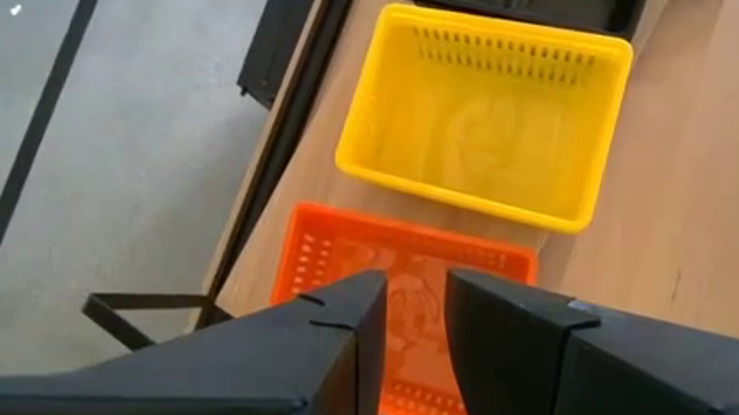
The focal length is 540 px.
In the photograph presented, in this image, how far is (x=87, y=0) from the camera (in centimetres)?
164.3

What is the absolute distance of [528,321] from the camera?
7.2 centimetres

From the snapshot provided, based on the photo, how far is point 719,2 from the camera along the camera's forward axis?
0.408m

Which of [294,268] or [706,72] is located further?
[706,72]

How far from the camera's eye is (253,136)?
54.90 inches

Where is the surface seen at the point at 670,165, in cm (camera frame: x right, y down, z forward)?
(22.2, -3.1, 39.6)

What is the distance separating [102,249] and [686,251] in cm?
143.4

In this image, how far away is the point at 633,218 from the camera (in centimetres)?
39.6

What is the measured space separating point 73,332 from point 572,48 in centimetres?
149.1

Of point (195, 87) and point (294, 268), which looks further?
point (195, 87)

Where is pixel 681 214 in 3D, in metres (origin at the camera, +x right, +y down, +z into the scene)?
(0.226, 0.005, 0.388)

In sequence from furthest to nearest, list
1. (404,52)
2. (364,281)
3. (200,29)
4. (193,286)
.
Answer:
(200,29) > (193,286) > (404,52) > (364,281)

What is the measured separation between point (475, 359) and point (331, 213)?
263mm

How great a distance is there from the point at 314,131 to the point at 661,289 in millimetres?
282

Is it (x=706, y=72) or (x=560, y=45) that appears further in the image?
(x=706, y=72)

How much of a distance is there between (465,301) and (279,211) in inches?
13.42

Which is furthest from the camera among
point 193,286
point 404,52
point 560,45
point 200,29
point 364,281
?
point 200,29

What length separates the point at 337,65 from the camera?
462mm

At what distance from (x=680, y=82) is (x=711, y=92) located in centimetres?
2.3

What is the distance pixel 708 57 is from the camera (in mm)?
403

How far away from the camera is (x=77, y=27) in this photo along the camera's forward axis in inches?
64.24

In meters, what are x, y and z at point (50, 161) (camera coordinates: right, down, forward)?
(-0.933, -0.133, 1.560)

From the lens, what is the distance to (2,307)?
1.500m
